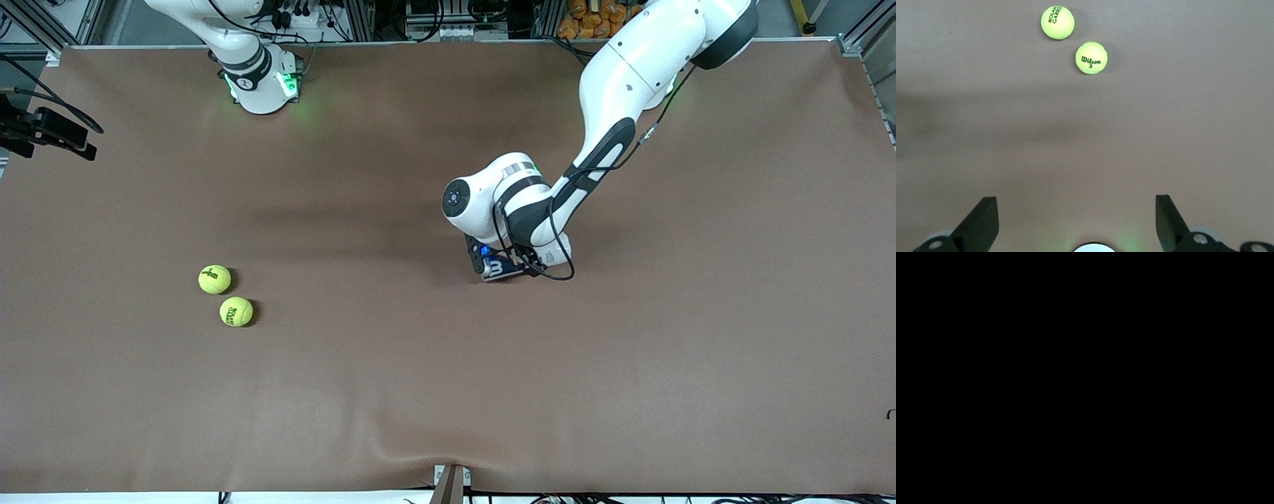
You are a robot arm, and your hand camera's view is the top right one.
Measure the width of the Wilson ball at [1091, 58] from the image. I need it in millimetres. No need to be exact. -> 67 mm
